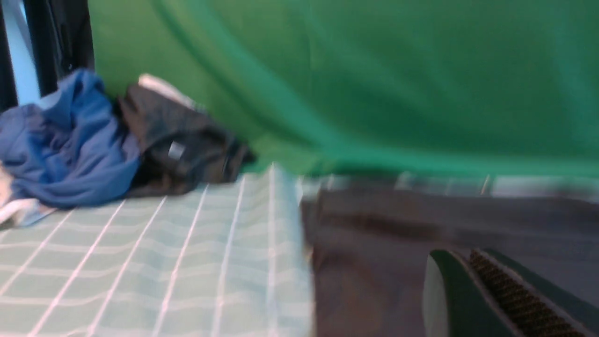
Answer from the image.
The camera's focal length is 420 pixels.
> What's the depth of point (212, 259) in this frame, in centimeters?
approx. 43.6 centimeters
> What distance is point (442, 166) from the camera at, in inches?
approx. 26.2 inches
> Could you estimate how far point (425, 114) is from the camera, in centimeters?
approx. 64.7 centimeters
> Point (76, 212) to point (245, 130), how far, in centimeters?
approx. 26.6 centimeters
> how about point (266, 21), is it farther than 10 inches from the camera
yes
